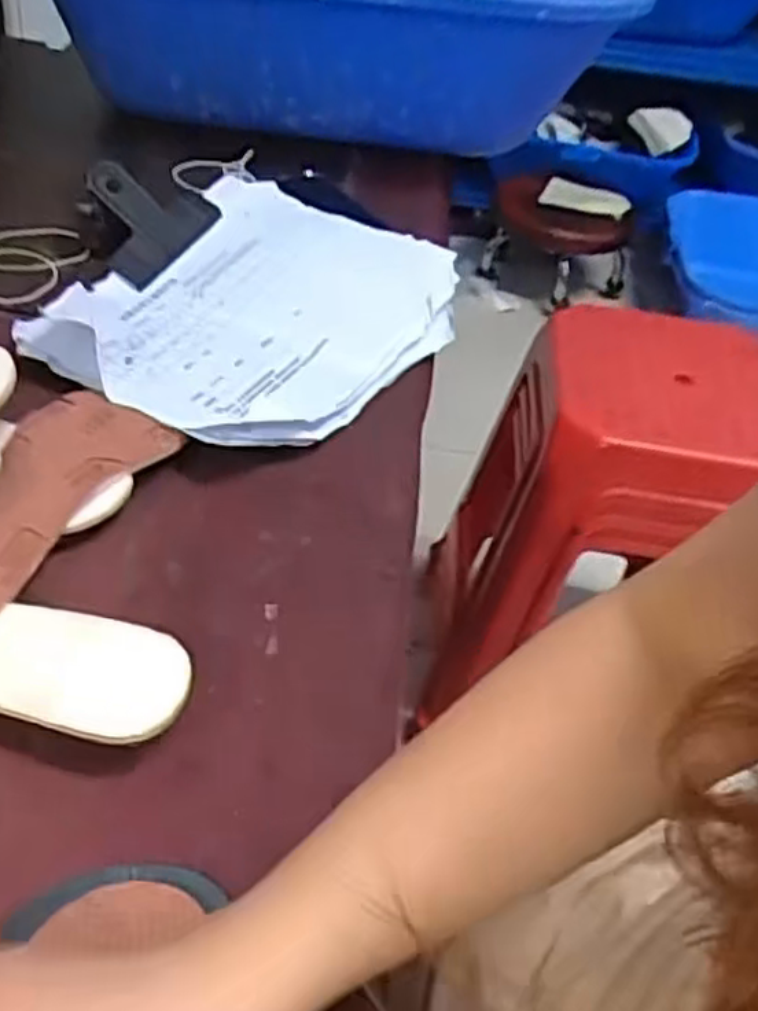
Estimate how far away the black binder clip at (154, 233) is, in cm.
72.5
